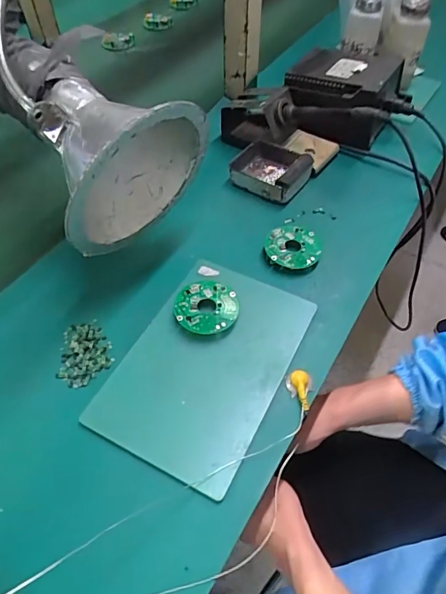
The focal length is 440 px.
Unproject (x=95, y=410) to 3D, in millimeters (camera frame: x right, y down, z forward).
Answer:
(-116, 103, 398)

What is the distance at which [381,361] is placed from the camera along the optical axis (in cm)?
122.8

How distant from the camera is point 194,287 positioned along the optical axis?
461 millimetres

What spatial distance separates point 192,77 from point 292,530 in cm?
67.2

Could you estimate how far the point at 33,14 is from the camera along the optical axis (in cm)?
82.6

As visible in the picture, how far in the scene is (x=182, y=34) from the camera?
893mm

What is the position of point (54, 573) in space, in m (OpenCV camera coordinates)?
(-0.123, 0.203, 0.322)

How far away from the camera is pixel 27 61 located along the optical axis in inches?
16.49

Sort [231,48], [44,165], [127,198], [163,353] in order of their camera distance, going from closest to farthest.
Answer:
[163,353] → [127,198] → [44,165] → [231,48]

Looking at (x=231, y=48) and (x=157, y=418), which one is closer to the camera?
(x=157, y=418)

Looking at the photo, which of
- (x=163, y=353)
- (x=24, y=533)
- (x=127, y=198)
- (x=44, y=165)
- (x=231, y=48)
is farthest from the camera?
(x=231, y=48)

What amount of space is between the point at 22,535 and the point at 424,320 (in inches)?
50.72

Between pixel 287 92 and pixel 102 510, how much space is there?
546mm

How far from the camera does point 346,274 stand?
0.49 metres

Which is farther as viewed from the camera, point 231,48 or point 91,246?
point 231,48

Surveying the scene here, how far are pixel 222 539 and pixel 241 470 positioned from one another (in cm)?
5.2

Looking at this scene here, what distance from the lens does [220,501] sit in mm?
352

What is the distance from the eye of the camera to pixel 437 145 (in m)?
0.65

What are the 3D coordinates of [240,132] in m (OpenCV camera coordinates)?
(0.027, -0.253, 0.674)

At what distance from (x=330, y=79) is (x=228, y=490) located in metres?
0.53

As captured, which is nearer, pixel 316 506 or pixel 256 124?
pixel 316 506

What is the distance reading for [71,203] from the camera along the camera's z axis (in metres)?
0.36

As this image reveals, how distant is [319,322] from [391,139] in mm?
336
